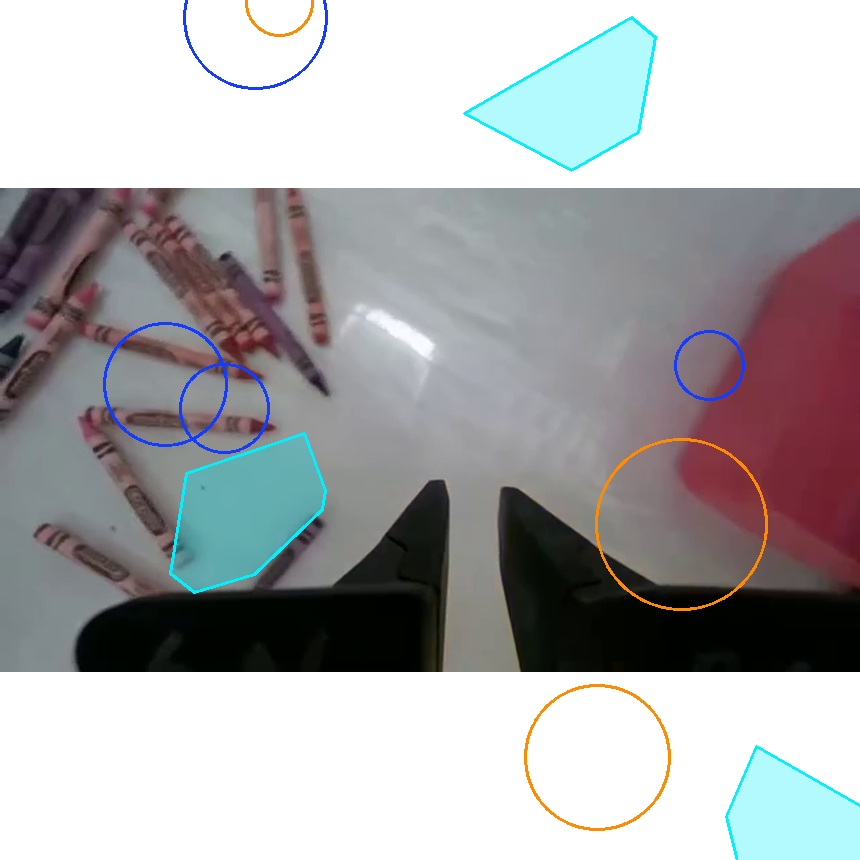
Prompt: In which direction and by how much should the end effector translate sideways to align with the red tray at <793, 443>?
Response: right by 0.187 metres

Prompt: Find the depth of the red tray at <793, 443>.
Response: 0.238 metres

